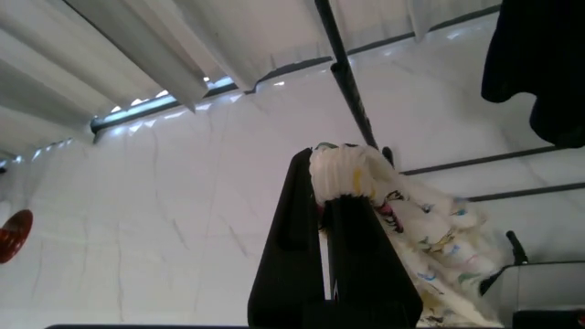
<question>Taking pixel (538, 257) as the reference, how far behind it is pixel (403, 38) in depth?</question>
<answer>51 centimeters</answer>
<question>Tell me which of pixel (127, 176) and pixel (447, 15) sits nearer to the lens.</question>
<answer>Pixel (447, 15)</answer>
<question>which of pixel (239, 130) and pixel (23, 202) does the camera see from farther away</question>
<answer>Pixel (23, 202)</answer>
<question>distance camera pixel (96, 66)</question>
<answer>174 centimeters</answer>
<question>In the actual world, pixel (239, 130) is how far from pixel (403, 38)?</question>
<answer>96 centimeters</answer>
